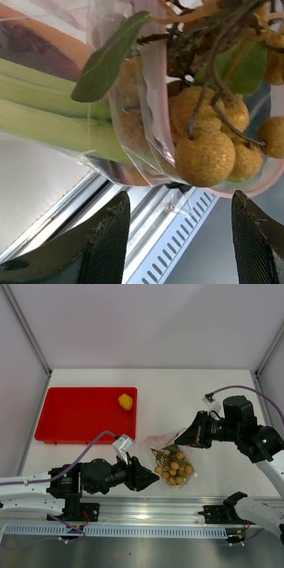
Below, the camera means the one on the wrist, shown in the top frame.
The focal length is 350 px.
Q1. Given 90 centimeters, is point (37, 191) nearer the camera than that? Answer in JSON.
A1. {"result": true}

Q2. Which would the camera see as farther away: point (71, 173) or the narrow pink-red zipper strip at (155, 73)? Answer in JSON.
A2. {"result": "point (71, 173)"}

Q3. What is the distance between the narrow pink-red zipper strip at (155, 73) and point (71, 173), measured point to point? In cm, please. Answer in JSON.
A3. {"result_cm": 29.9}

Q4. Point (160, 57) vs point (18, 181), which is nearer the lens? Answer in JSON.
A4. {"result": "point (160, 57)"}

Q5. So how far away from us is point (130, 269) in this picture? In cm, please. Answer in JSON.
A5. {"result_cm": 39.8}

